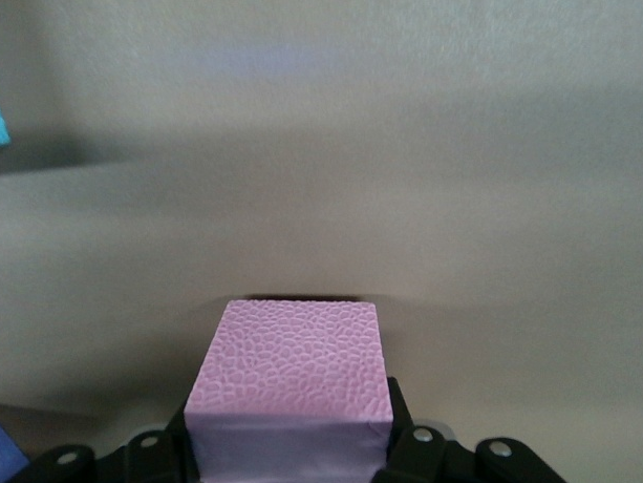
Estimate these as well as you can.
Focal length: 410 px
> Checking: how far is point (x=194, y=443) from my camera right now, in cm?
approx. 11.7 cm
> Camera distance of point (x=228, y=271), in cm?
approx. 16.2 cm
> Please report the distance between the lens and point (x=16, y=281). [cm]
approx. 16.6 cm
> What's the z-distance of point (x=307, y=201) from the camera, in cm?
approx. 15.4 cm
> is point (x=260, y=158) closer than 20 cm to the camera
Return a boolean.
true
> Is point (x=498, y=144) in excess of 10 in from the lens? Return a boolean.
false
